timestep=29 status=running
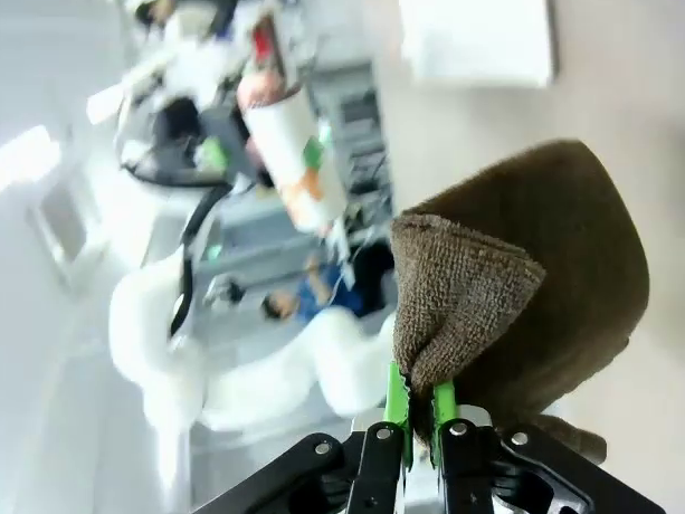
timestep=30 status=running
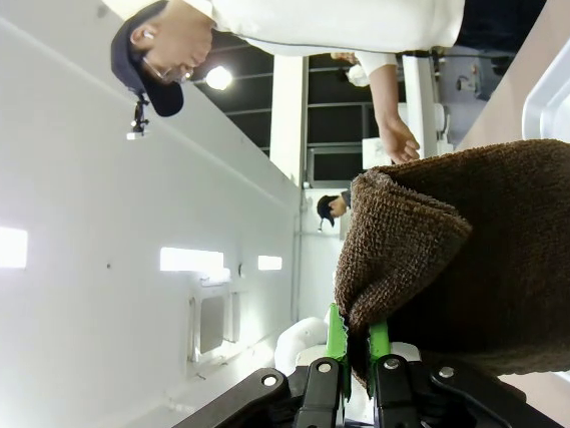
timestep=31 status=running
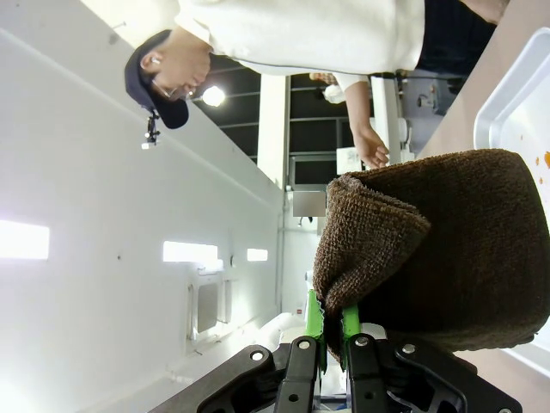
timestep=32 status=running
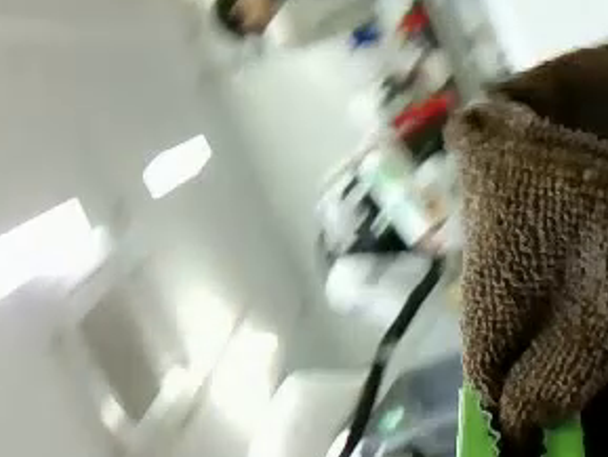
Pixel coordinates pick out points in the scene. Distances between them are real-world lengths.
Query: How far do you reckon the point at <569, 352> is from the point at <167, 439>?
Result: About 3.347 meters
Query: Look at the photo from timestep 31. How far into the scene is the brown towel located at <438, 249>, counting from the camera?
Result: About 0.129 meters
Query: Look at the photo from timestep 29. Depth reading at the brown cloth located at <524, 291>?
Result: About 0.116 meters
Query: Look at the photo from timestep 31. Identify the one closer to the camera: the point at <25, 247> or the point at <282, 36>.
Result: The point at <282, 36>
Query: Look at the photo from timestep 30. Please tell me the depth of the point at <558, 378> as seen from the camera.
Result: About 0.328 meters
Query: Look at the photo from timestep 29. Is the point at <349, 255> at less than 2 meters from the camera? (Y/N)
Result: N
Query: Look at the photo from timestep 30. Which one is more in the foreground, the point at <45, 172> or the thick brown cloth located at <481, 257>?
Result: The thick brown cloth located at <481, 257>
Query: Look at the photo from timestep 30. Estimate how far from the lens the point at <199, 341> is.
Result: About 3.041 meters
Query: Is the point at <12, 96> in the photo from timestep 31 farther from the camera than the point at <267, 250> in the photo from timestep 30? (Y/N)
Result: N
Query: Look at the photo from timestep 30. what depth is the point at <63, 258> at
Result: About 1.678 meters
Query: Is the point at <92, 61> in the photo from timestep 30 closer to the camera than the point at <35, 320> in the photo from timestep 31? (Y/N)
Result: N
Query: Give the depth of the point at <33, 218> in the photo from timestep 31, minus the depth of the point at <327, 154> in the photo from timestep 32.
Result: -4.728 meters
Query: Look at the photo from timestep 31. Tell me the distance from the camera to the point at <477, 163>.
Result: About 0.124 meters
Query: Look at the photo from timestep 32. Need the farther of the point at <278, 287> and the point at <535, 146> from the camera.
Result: The point at <278, 287>
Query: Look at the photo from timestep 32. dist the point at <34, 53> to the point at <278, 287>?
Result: About 2.726 meters
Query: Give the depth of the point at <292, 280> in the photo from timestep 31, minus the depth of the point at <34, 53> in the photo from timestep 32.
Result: 2.465 meters
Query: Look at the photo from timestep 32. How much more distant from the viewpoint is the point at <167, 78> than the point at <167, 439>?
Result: About 1.939 meters
